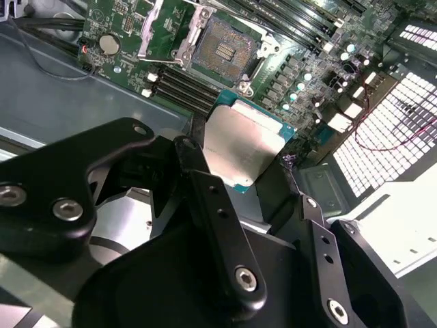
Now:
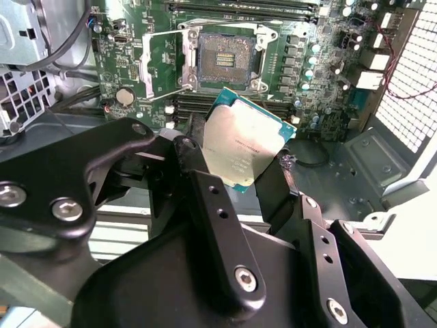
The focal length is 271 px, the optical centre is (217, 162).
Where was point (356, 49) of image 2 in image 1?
[338, 92]
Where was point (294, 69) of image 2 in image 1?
[282, 87]
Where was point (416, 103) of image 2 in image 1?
[371, 156]
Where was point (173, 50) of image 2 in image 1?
[178, 20]
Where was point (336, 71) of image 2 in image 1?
[316, 104]
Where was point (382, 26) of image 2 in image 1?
[366, 81]
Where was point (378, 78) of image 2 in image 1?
[347, 123]
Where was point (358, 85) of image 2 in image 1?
[329, 123]
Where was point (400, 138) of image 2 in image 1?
[348, 181]
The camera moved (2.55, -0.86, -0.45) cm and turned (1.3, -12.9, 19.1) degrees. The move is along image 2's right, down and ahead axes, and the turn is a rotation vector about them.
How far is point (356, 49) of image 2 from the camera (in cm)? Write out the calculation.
Match in image 1: (338, 92)
Lens distortion: small
With the camera's turn undone = (338, 92) rotated by (-1.3, 12.9, -19.1) degrees = (384, 39)
Disparity in x = 384 - 356 = 28 px
Pixels from centre = 384 - 217 = 167 px
Depth = (focal length * move right - pixels from centre * move ahead) / disparity = (271 * 2.55 - 167 * (-0.45)) / 28 = (691.05 - (-75.15)) / 28 = 766.2 / 28 = 27.4 cm
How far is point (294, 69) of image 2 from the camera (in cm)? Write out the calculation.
Match in image 1: (282, 87)
Lens distortion: small
With the camera's turn undone = (282, 87) rotated by (-1.3, 12.9, -19.1) degrees = (319, 60)
Disparity in x = 319 - 294 = 25 px
Pixels from centre = 319 - 217 = 102 px
Depth = (focal length * move right - pixels from centre * move ahead) / disparity = (271 * 2.55 - 102 * (-0.45)) / 25 = (691.05 - (-45.9)) / 25 = 736.95 / 25 = 29.5 cm
